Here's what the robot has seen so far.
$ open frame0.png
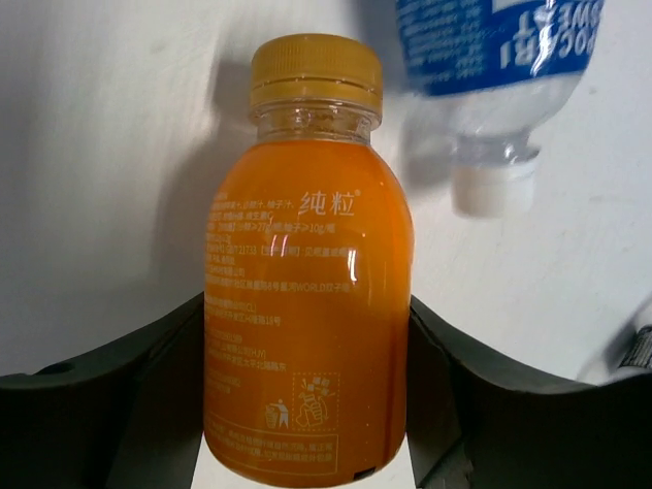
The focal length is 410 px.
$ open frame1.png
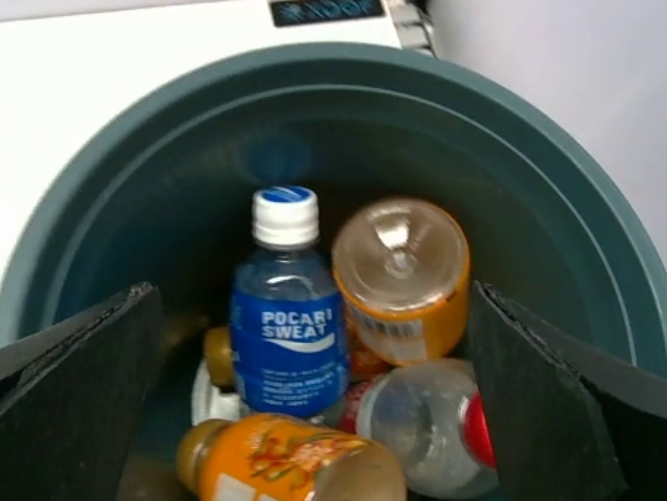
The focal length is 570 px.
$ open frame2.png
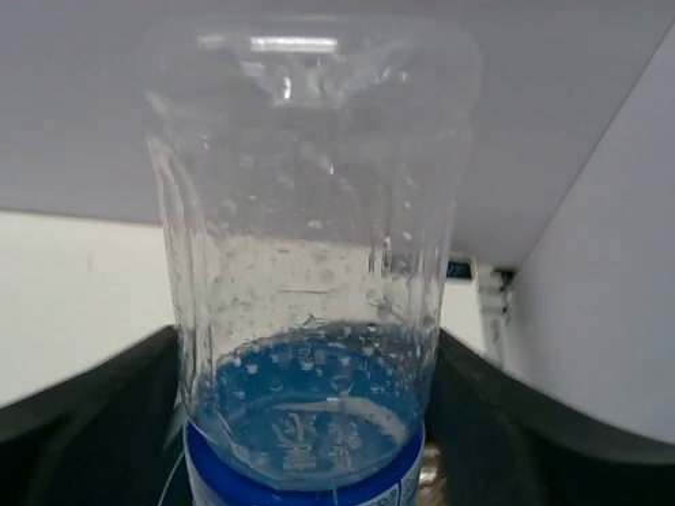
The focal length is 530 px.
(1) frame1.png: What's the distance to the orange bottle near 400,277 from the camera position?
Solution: I'd estimate 258 millimeters.
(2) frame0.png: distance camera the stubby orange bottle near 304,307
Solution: It's 95 millimeters away.
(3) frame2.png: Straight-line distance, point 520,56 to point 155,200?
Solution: Close to 406 millimeters.
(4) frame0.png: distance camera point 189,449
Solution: Its depth is about 108 millimeters.
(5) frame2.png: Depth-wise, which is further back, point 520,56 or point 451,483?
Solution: Point 520,56 sits farther back.
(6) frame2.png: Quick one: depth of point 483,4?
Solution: The depth is 427 millimeters.
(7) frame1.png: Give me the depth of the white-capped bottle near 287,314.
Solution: It's about 273 millimeters away.
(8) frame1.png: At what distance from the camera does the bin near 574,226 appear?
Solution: Close to 228 millimeters.
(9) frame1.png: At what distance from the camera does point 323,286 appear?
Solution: 277 millimeters or so.
